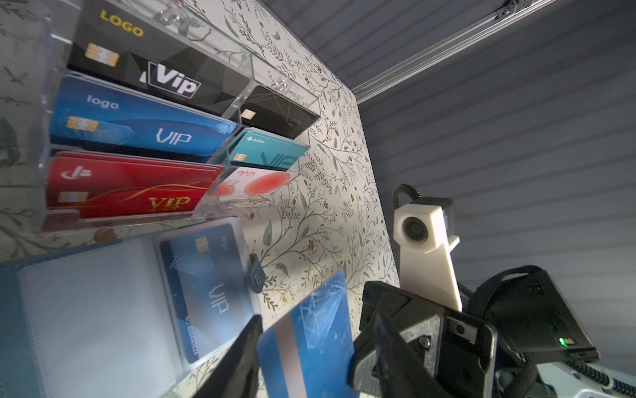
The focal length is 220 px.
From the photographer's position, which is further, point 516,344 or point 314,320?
point 516,344

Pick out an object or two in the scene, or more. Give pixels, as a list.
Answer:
- open card holder [9,310]
- clear rack [46,113]

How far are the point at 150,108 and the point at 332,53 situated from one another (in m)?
0.579

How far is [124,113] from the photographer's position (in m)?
0.121

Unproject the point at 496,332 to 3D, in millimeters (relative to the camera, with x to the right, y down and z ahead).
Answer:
(126, 88, 158)

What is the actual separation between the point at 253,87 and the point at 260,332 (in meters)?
0.154

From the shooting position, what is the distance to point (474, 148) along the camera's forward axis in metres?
0.620

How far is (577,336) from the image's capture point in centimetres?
16.7

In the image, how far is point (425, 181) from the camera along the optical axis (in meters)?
0.686

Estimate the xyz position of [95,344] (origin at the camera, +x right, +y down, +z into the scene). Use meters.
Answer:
(-0.126, 0.077, 0.126)

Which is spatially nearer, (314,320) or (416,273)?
(314,320)

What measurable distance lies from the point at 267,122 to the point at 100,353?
0.615 ft

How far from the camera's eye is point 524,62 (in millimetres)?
561

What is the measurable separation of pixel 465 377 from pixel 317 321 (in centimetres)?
13.3

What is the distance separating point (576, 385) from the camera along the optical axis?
211mm

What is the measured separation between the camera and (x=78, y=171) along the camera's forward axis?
11.5 centimetres

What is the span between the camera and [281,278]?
0.279 m

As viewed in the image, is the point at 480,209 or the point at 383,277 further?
the point at 480,209
